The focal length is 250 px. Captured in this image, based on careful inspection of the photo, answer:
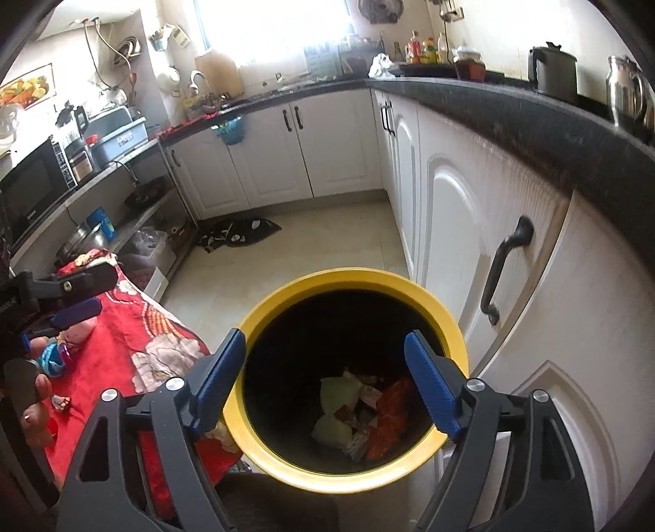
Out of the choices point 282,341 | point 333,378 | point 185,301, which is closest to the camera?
point 282,341

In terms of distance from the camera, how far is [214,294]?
116.4cm

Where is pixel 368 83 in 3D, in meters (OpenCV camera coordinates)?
(0.180, -0.778, 0.829)

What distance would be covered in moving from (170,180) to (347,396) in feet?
5.390

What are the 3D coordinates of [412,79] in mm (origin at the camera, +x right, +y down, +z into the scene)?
(132, -290, 285)

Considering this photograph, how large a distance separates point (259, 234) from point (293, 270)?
0.430 metres

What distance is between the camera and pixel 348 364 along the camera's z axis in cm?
43.9

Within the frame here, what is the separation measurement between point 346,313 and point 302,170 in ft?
3.874

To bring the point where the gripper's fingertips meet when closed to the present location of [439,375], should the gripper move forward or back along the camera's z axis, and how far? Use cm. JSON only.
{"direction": "back", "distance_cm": 4.9}

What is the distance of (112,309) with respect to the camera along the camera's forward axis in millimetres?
302

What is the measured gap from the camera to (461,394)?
0.070 metres

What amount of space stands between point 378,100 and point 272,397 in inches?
44.69

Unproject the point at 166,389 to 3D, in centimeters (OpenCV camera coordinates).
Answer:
(-5.4, 4.1, 6.5)

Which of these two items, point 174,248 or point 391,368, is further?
point 174,248

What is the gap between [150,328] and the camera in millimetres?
262

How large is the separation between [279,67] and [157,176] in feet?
3.748

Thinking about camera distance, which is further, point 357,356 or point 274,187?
point 274,187

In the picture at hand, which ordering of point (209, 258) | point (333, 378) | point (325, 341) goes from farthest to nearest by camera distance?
point (209, 258) > point (333, 378) > point (325, 341)

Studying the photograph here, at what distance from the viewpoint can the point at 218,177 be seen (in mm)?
1387

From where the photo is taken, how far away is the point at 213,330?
995 millimetres

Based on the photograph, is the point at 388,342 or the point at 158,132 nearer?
the point at 388,342

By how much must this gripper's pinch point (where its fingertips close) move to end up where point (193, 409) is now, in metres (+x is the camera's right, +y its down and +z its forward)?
(-0.045, 0.010, -0.063)

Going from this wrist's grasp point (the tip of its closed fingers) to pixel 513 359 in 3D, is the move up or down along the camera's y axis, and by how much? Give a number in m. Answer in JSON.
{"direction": "down", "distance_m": 0.047}

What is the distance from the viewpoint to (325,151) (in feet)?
4.145

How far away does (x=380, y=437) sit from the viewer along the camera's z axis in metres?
0.334

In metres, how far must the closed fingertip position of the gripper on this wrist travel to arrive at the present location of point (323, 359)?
0.314

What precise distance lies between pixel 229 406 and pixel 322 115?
1.294 m
